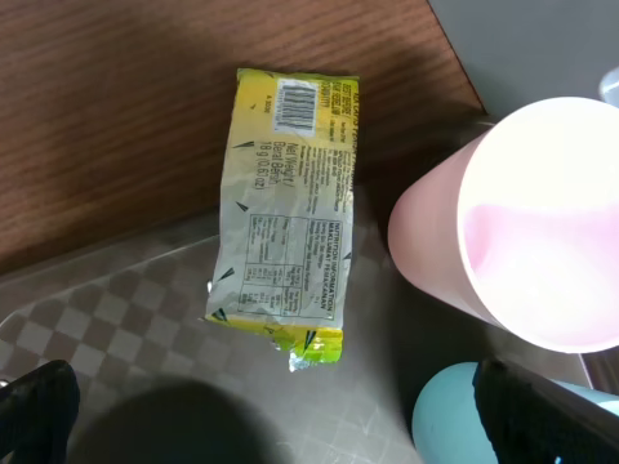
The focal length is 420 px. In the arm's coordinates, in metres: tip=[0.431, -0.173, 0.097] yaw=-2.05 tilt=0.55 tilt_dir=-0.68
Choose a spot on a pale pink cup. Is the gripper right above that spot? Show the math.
Pale pink cup: at (560, 173)
Spot straight below the gripper: (256, 338)
Gap right in the image ≈ 0.096 m
Gap up in the image ≈ 0.058 m
Image right, in the arm's axes = (cos(yaw), sin(yaw)) = (cos(-2.05), sin(-2.05)) = (-0.461, -0.887)
Image up, in the arm's axes = (-sin(yaw), cos(yaw)) = (0.887, -0.461)
Move = gap right × image right + gap up × image up = 0.096 × (-0.461, -0.887) + 0.058 × (0.887, -0.461) = (0.007, -0.112) m
Goal = tip + move = (0.431, -0.173) + (0.007, -0.112) = (0.438, -0.285) m
Distance to move = √(0.007² + (-0.112)²) = 0.112 m
Lined up (within 0.02 m)? 0.112 ≥ 0.02, so no
